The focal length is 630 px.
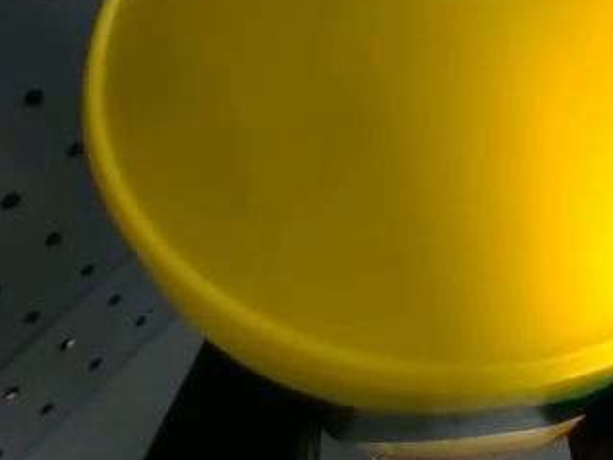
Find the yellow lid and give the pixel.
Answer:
(455, 140)

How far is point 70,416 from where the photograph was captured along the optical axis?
301 mm

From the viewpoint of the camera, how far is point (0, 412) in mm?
279

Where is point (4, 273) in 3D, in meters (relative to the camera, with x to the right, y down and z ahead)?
(-0.110, 0.016, 0.248)

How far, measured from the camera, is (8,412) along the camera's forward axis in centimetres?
28.1

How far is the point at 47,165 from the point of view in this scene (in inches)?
9.31

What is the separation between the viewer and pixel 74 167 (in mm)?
243

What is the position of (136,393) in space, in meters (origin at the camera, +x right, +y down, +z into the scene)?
(-0.075, 0.074, 0.298)

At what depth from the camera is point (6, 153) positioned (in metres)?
0.23

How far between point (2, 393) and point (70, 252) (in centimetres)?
6.7

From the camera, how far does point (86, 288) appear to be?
277mm

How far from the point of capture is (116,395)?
0.30 metres

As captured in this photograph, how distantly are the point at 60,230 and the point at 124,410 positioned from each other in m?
0.09
